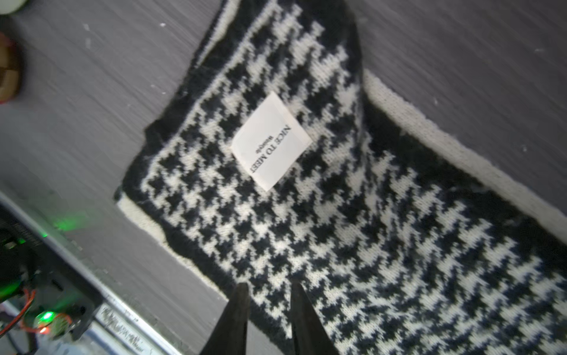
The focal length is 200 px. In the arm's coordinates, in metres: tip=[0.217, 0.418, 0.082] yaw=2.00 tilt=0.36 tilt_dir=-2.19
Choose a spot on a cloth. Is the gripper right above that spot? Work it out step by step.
Cloth: at (426, 269)
Going straight down, the gripper lands at: (291, 237)
Gap right in the picture ≈ 0.094 m
Gap up in the picture ≈ -0.015 m
Picture right, in the arm's axes = (cos(yaw), sin(yaw)) = (cos(2.00), sin(2.00)) = (-0.416, 0.909)
Picture up, in the arm's axes = (-sin(yaw), cos(yaw)) = (-0.909, -0.416)
Move = gap right × picture right + gap up × picture up = 0.094 × (-0.416, 0.909) + (-0.015) × (-0.909, -0.416) = (-0.025, 0.092) m
Goal = tip + move = (0.217, 0.418) + (-0.025, 0.092) = (0.192, 0.510) m
Distance to move = √((-0.025)² + 0.092²) = 0.095 m
Lined up (within 0.02 m)? 0.095 ≥ 0.02, so no
